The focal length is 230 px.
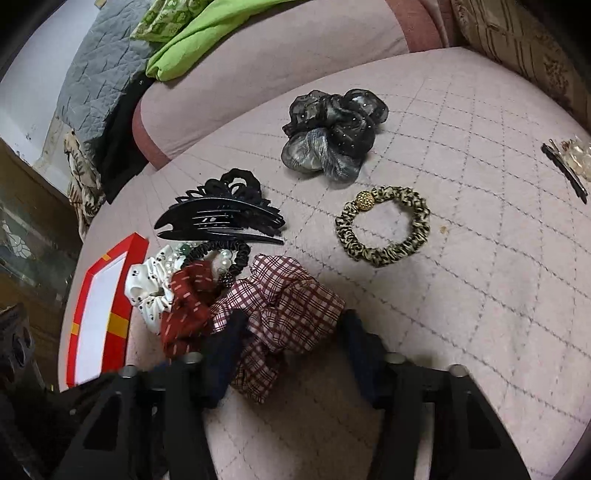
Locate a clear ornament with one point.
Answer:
(580, 158)

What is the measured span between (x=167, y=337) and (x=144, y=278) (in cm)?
9.1

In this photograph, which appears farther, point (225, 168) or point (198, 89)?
point (198, 89)

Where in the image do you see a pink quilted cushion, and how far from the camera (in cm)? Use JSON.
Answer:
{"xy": [462, 288], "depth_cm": 9.5}

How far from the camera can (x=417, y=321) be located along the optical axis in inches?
3.99

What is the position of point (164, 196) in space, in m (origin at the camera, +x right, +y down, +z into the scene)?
(-0.222, -0.100, 0.343)

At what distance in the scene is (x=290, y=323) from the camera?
0.107m

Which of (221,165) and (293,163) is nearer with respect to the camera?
(293,163)

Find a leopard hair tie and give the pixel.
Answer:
[384, 225]

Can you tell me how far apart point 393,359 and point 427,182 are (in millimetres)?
122

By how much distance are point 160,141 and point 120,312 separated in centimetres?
44.2

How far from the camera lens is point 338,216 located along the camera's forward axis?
0.497ft

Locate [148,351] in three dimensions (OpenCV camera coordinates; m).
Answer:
(-0.151, 0.102, 0.187)

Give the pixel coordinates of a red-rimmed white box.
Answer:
(100, 314)

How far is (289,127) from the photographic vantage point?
18.5 cm

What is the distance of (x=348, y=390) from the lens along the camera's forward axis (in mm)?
102

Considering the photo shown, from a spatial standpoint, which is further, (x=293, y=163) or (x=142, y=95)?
(x=142, y=95)

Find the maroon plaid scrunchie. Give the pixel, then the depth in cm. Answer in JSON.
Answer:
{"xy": [284, 303], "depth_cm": 11.1}

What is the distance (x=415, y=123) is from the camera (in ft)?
0.529

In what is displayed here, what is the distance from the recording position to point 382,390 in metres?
0.061

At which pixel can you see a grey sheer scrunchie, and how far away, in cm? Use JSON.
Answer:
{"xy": [332, 137], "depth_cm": 15.3}

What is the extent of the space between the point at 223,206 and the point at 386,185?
12.1 centimetres

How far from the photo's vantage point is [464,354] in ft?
0.261
